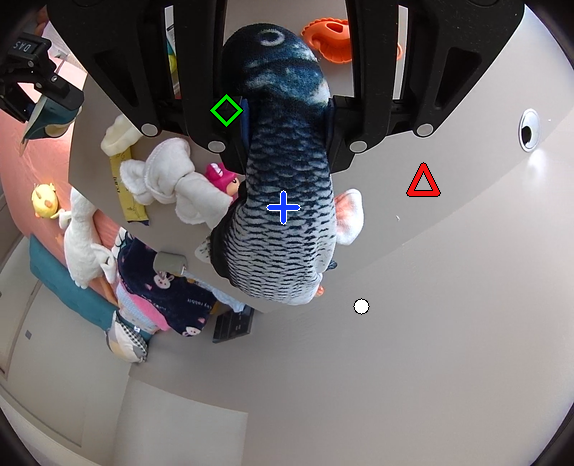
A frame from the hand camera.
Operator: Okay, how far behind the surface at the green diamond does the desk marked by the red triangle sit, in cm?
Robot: Looks like 15.3 centimeters.
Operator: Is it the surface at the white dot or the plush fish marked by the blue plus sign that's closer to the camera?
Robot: The plush fish marked by the blue plus sign, it seems.
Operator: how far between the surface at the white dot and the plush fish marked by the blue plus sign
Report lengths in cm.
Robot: roughly 25.4 centimeters
